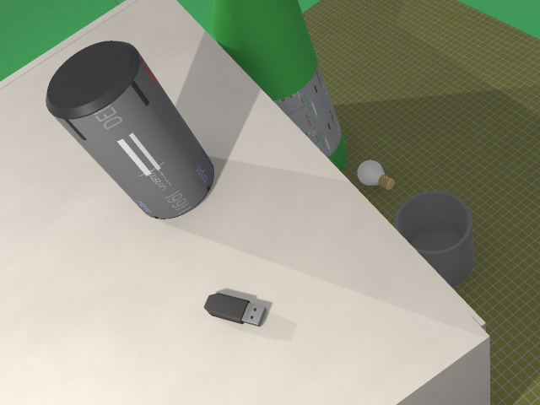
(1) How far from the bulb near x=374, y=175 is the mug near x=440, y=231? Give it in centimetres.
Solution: Around 9.9 cm.
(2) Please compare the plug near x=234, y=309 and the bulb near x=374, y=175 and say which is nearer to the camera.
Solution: The plug is nearer the lens.
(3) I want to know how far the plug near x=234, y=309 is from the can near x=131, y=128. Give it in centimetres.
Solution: About 13.0 cm.
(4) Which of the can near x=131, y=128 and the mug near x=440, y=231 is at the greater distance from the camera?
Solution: The mug is the farther one.
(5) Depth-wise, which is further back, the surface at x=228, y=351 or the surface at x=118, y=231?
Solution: The surface at x=118, y=231 is further away.
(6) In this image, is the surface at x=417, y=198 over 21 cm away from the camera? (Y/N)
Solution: Y
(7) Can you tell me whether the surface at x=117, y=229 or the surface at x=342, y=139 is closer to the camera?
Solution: The surface at x=117, y=229 is closer.
